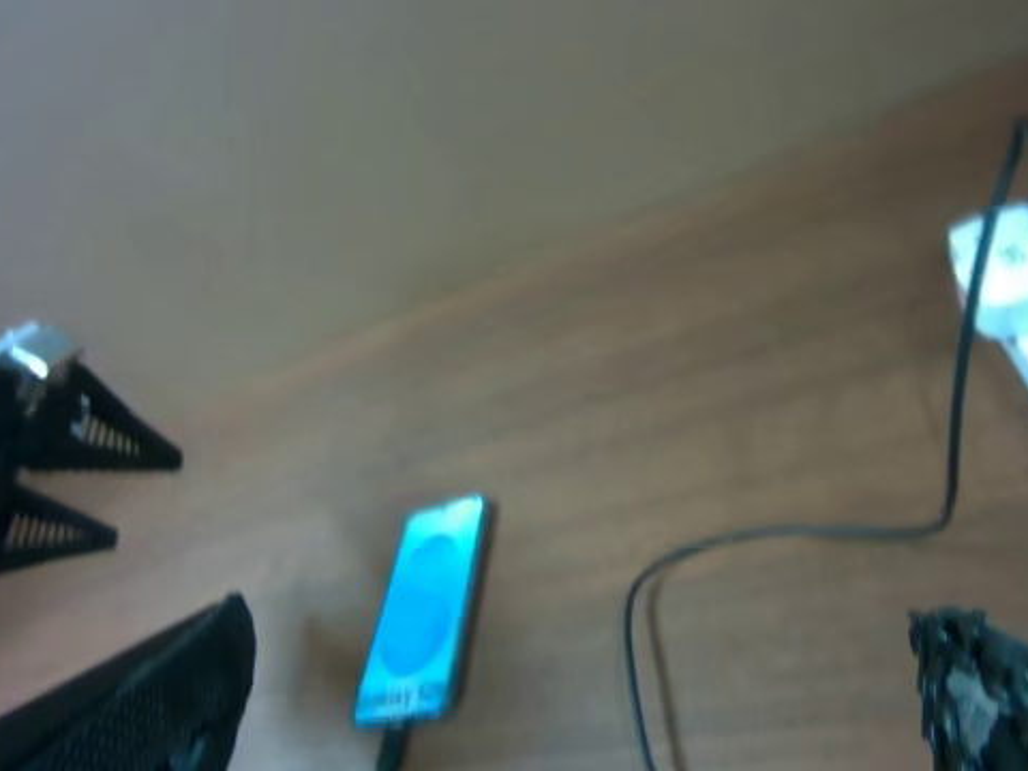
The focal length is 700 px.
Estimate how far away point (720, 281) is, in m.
0.541
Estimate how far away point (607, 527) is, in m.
0.419
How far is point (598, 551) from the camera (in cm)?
41.1
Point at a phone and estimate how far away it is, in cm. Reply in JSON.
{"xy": [412, 677], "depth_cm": 39.4}
